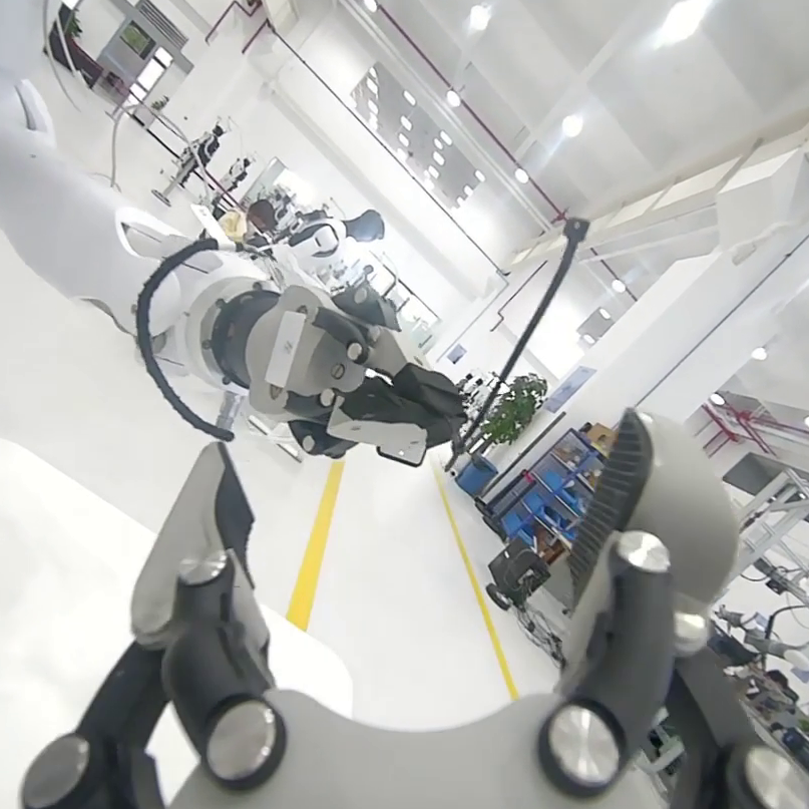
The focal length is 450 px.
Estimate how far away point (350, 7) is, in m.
9.039
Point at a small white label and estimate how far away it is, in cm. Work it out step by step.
Pixel: (291, 322)
Opposite edges: (275, 386), (295, 312)
Apparent size = √((295 - 275)² + (386 - 312)²) = 77 px
True size ≈ 3.9 cm
Depth = focal length × true size / apparent size = 450 × 3.9 / 77 = 22.8 cm
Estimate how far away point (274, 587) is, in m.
1.823
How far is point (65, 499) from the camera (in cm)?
54.4
